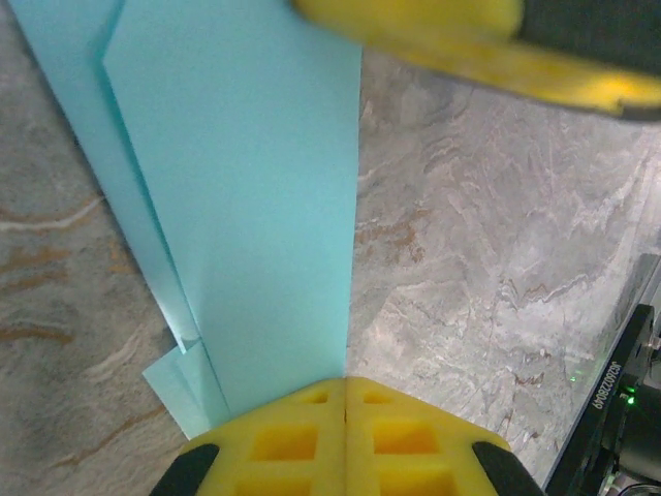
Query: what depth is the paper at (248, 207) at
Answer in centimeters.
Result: 7.2
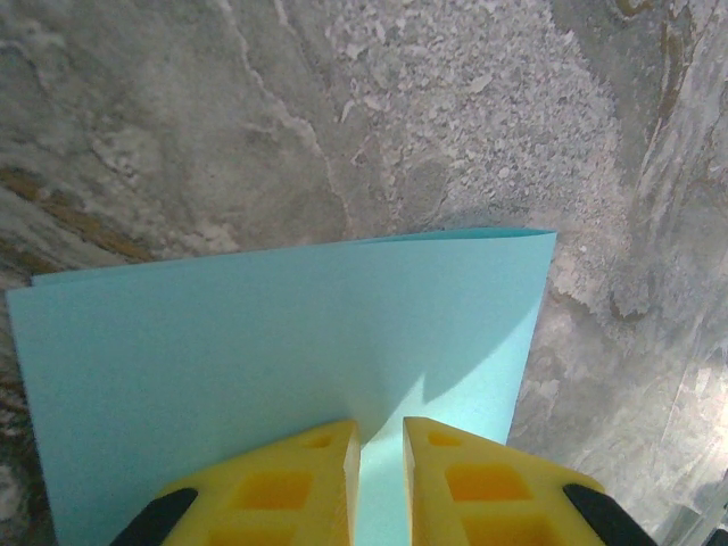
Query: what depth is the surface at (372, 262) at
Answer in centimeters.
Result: 7.9
